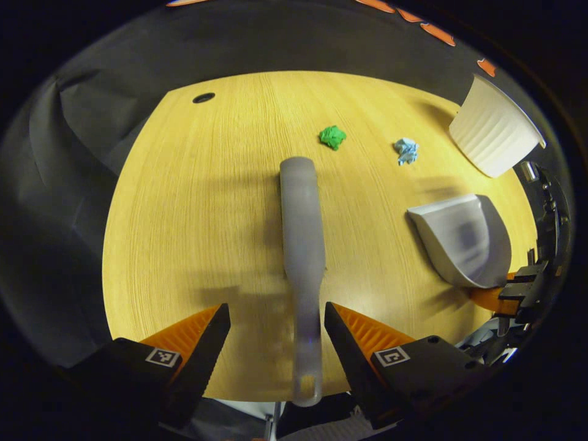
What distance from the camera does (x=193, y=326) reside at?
3.85 inches

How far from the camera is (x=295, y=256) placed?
0.535 ft

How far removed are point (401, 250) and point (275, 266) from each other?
168 millimetres

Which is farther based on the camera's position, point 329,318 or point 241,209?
point 241,209

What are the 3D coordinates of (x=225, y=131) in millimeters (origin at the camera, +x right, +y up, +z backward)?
(-116, 177, -288)

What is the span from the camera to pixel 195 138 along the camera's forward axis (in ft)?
0.920

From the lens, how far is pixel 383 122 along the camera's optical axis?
335mm

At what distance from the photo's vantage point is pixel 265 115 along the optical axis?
309 mm

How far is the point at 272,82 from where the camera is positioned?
0.358 metres

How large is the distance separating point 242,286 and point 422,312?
0.816 feet

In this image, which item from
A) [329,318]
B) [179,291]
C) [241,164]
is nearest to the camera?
[329,318]

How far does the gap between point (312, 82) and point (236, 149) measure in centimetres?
32.2

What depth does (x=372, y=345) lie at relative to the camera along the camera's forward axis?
0.268 ft

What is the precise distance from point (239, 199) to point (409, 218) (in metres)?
0.243

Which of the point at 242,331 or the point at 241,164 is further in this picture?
the point at 241,164

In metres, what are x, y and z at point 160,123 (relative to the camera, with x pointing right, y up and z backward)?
(-0.285, 0.245, -0.296)

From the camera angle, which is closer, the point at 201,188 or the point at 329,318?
the point at 329,318

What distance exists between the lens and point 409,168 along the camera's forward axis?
0.289 m

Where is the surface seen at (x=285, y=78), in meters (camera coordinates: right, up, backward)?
(-0.010, 0.412, -0.369)

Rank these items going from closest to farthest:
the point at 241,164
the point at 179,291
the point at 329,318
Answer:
1. the point at 329,318
2. the point at 179,291
3. the point at 241,164

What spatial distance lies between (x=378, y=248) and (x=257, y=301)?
0.539 ft

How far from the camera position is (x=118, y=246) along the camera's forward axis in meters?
0.199

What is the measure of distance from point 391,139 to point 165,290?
465mm
